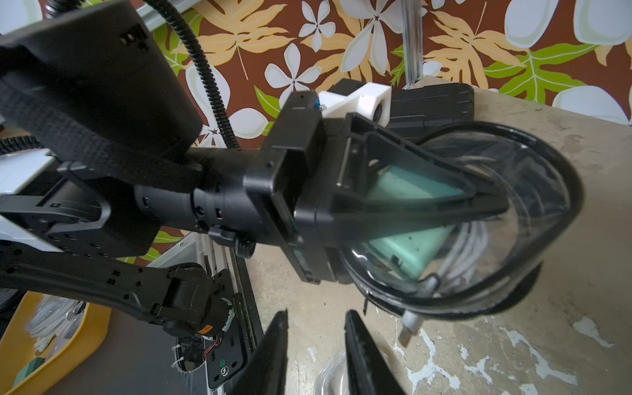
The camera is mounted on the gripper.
Operator: Rotate the picture 90 degrees clockwise. Does the black-rimmed pouch at (530, 191) end up below or above the mint plug at (403, 246)?
Robot: below
Operator: To set a block down between the mint plug at (403, 246) and the black-rimmed pouch at (530, 191) in the image, which side of the black-rimmed pouch at (530, 191) should it go on, right or left?
Robot: left
